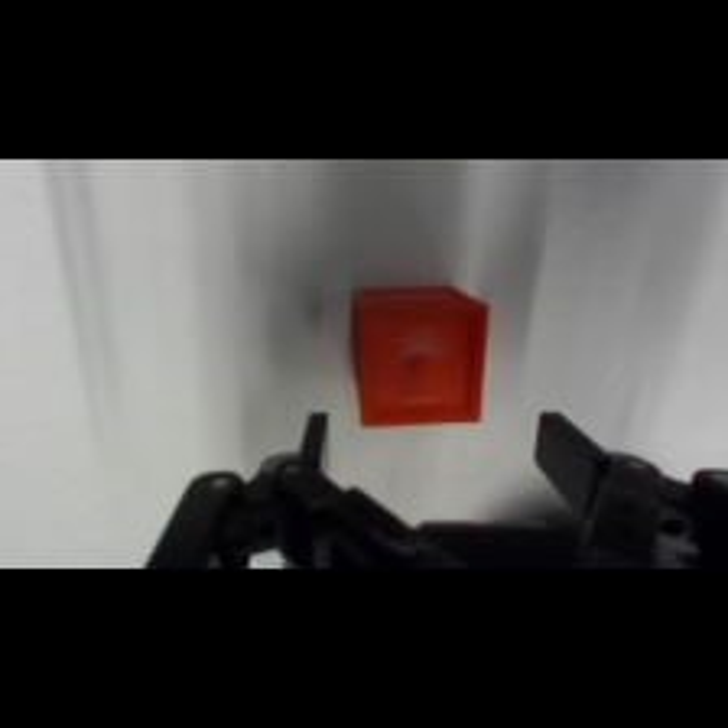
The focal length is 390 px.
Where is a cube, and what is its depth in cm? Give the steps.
Location: (420, 355)
Opposite edges: (355, 355), (482, 355)
Size in the image = 482 - 355 = 127 px
Actual size ≈ 5.4 cm
Distance = focal length * actual size / size in the image = 390 * 5.4 / 127 = 16.6 cm
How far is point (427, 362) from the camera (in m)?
0.170
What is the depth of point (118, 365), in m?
0.212
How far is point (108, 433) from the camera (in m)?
0.224
